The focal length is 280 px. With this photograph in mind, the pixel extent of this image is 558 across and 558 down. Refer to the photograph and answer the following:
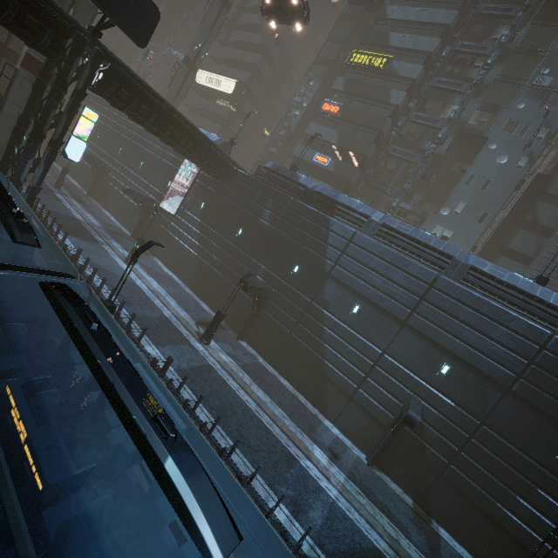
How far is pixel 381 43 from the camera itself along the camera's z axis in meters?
31.8

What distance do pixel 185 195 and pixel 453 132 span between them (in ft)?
94.9

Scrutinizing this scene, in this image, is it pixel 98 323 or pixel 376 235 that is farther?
pixel 376 235

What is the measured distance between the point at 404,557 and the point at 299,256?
17.2m

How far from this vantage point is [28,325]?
7.05m

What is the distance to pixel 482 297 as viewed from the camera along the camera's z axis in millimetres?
15938

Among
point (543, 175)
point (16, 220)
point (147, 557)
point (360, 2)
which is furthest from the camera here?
point (360, 2)

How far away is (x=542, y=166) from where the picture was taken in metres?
59.6

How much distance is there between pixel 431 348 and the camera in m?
16.9

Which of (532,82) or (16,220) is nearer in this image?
(16,220)

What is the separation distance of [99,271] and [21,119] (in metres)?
9.67

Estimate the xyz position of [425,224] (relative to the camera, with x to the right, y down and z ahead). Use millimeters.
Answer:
(15458, -5768, 29531)

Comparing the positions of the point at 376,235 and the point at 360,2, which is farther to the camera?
the point at 360,2

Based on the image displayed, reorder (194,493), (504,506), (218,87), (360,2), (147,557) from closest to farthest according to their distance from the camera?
(194,493)
(147,557)
(504,506)
(360,2)
(218,87)

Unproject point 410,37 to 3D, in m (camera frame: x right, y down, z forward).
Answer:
(14.25, -26.27, 30.30)

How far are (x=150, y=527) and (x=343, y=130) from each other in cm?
3662

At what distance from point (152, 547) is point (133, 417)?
2.31 meters

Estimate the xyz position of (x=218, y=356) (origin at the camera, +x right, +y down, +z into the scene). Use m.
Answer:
(-3.96, 5.04, 18.22)

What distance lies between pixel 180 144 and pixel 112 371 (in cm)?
2021

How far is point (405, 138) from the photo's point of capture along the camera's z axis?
105 feet

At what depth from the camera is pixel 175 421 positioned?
18.2ft

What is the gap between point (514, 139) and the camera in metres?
27.0

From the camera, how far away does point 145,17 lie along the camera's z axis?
13594 mm
